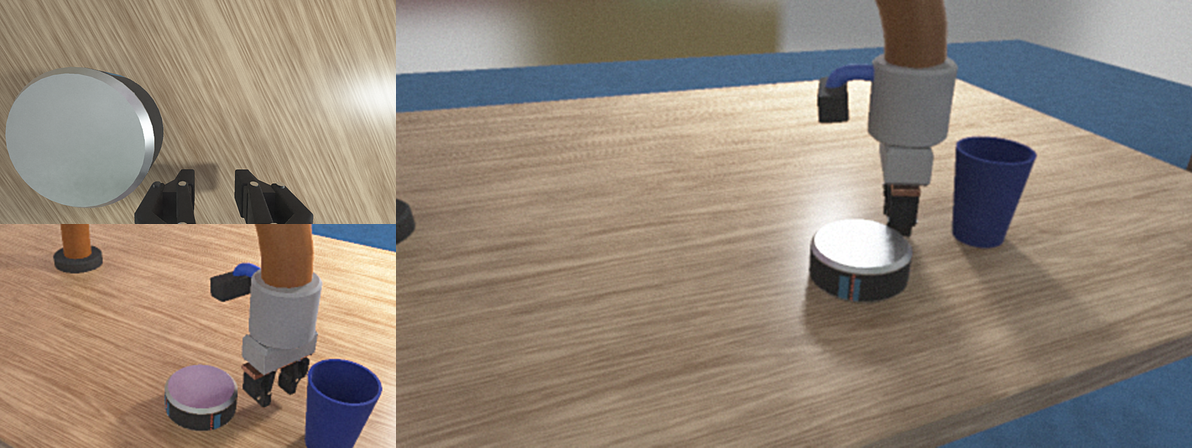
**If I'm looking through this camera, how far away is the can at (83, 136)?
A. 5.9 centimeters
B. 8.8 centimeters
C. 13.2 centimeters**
B

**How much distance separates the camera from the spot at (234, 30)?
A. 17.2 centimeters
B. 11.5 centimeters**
B

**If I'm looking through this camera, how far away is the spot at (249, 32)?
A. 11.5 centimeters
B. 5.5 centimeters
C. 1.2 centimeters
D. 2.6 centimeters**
A

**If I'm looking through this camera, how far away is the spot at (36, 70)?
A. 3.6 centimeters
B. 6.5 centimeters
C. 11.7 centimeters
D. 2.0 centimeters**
C

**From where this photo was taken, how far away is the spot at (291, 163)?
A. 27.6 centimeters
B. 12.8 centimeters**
B

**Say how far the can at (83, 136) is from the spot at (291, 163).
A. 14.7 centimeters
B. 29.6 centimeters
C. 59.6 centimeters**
A

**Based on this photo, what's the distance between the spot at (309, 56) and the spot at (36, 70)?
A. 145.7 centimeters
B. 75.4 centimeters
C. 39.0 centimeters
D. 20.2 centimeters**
D

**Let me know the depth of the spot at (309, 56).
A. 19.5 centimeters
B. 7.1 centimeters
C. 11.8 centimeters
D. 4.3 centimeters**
C

